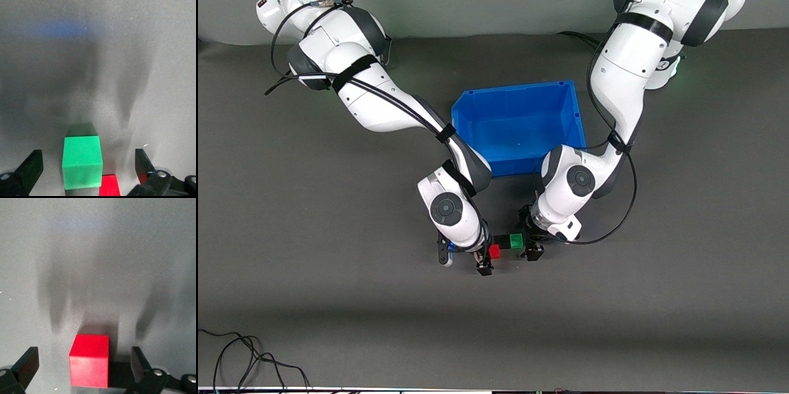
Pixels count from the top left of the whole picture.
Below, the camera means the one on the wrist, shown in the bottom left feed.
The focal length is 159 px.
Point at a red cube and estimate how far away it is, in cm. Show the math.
Pixel: (89, 361)
Opposite edges: (69, 360), (108, 362)
Apparent size = √((108 - 69)² + (362 - 360)²) = 39 px
True size ≈ 3.3 cm
Depth = focal length · true size / apparent size = 159 · 3.3 / 39 = 13.5 cm
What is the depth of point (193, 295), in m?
0.14
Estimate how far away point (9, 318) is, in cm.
16.5
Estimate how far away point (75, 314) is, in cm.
15.7
